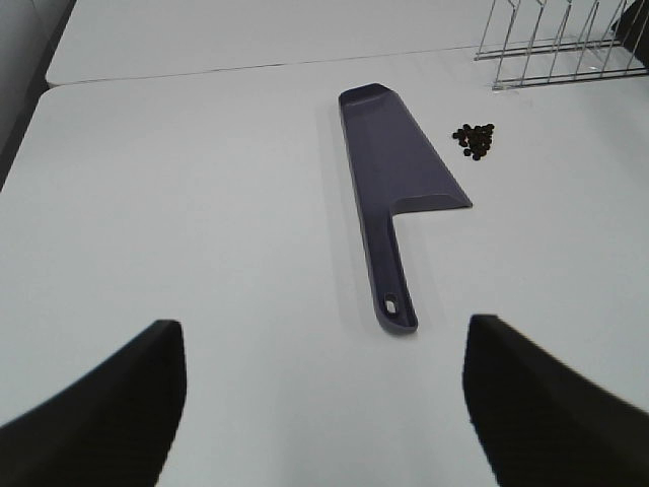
lens-to-bare white table located at (x=203, y=223) distance:
0.491 metres.
lens-to-purple-grey dustpan located at (x=390, y=152) distance:
0.551 metres.
lens-to-coffee beans located at (x=475, y=139) distance:
0.566 metres.
lens-to-point (x=88, y=334) distance:
0.413 metres.
lens-to-point (x=256, y=269) distance:
0.453 metres.
